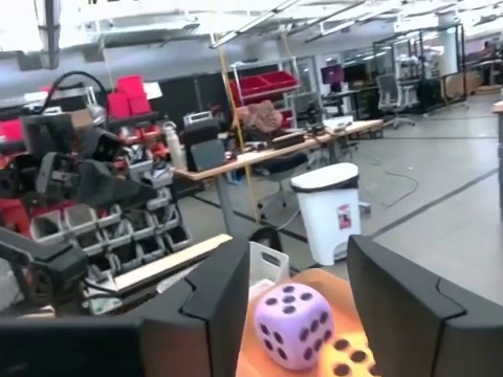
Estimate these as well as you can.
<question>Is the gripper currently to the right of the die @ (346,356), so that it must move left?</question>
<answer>no</answer>
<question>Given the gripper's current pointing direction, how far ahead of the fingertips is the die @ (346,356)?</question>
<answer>approx. 16.0 centimeters</answer>
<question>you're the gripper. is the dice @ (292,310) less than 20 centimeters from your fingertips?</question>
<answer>no</answer>
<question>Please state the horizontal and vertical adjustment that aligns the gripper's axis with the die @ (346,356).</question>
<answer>6.9 centimeters to the right, then 21.6 centimeters down</answer>
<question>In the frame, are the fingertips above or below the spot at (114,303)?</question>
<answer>above</answer>
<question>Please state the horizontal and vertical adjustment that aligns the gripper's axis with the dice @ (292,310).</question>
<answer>2.4 centimeters to the right, then 24.1 centimeters down</answer>
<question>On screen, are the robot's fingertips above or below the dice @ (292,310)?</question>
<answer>above</answer>
